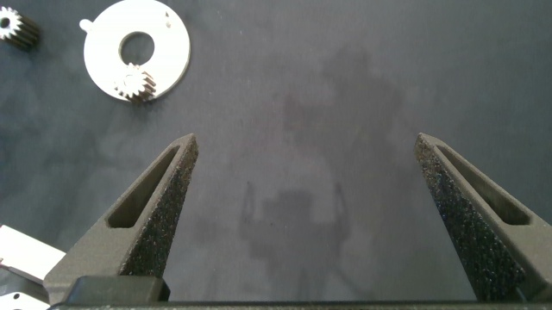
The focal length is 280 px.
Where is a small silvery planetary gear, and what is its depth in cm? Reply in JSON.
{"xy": [134, 86], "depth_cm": 33.6}
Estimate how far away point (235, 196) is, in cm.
34.5
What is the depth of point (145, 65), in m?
0.358
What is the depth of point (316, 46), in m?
0.359
